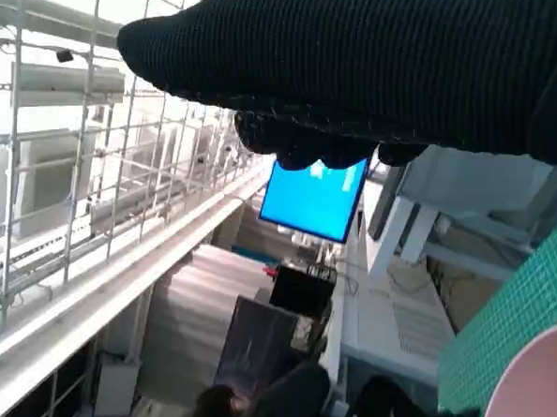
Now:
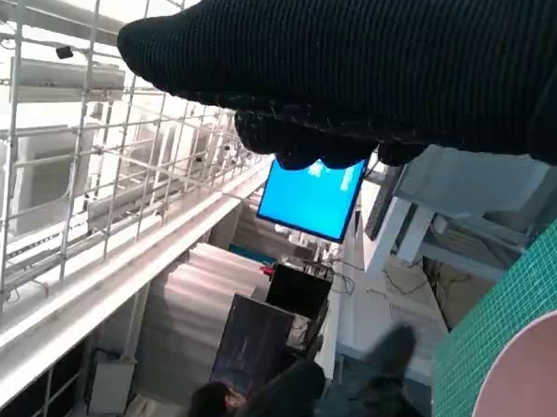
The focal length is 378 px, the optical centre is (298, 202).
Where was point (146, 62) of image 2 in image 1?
on the gripper
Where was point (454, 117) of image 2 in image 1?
on the gripper
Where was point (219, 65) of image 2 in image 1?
on the gripper
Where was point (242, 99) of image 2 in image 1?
on the gripper
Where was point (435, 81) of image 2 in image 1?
on the gripper
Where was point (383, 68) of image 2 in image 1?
on the gripper
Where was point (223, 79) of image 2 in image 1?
on the gripper
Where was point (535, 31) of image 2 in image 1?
on the gripper
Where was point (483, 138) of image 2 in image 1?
on the gripper
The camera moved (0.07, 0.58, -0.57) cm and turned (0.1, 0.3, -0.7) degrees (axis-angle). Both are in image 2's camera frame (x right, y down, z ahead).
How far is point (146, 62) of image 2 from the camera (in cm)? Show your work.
Match in image 1: it moves with the camera, so can't triangulate
Estimated depth ≈ 7.7 cm
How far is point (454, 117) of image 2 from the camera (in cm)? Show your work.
Match in image 1: it moves with the camera, so can't triangulate
Estimated depth ≈ 6.0 cm
